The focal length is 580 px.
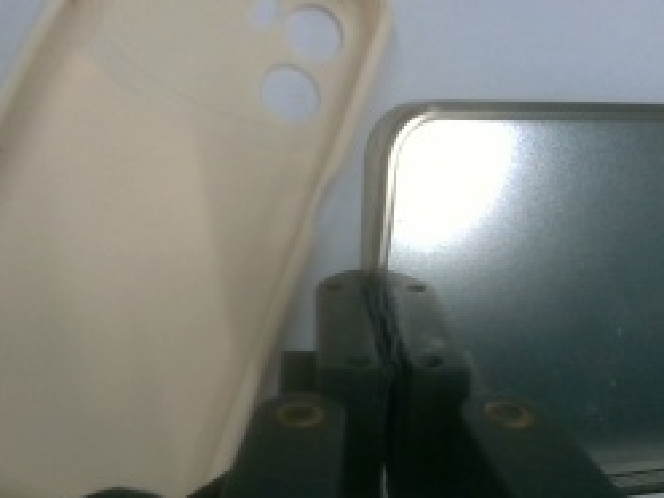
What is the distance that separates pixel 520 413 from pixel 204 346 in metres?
0.10

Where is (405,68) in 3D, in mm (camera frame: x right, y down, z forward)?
(22, -55, 181)

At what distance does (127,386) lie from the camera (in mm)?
143

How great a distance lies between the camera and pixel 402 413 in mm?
77

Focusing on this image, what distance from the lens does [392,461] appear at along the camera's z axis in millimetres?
79

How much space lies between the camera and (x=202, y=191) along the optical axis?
0.514 ft

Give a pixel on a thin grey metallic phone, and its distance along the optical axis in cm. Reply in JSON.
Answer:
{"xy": [619, 293], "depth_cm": 14.5}

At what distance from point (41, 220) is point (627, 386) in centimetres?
15.6

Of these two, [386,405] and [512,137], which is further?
[512,137]

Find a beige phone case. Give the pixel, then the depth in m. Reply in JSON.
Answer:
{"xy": [97, 293], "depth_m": 0.145}

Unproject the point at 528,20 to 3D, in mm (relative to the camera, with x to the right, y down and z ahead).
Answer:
(65, -75, 197)

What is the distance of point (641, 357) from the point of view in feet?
0.50

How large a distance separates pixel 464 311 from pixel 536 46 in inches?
4.25

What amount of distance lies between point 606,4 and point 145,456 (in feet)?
0.68

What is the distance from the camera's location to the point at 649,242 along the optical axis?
145mm

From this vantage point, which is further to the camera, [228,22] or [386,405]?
[228,22]

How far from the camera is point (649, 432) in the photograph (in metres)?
0.15

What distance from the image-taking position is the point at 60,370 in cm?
13.9

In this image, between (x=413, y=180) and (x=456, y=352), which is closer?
(x=456, y=352)
